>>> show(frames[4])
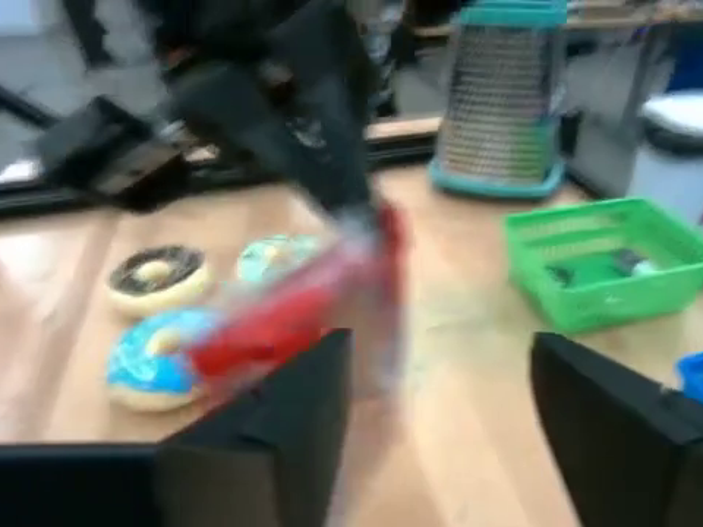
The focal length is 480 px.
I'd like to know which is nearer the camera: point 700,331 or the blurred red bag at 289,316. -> The blurred red bag at 289,316.
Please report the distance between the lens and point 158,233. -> 0.533 meters.
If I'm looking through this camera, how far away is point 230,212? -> 0.564 meters.
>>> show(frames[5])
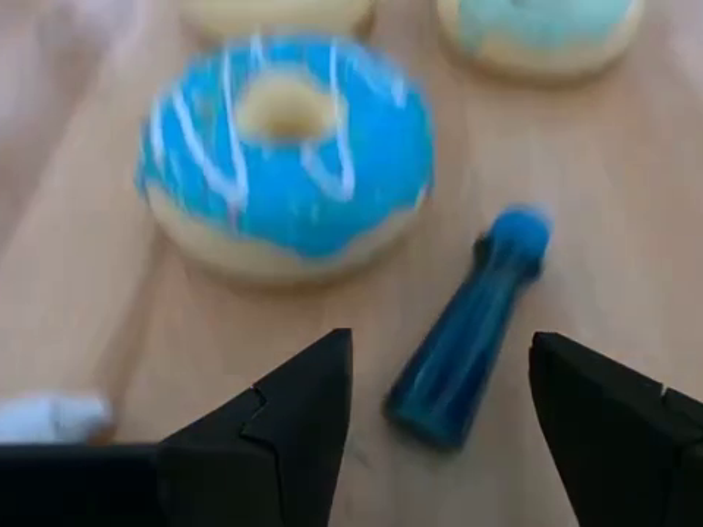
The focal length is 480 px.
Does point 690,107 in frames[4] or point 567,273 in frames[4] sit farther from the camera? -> Point 690,107 in frames[4].
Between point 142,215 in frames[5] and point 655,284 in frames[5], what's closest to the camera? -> Point 655,284 in frames[5].
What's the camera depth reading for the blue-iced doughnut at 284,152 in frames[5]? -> 0.121 meters.
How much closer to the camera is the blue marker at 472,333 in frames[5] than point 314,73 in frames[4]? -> 0.059 meters.
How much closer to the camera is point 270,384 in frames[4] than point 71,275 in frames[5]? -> 0.062 meters.
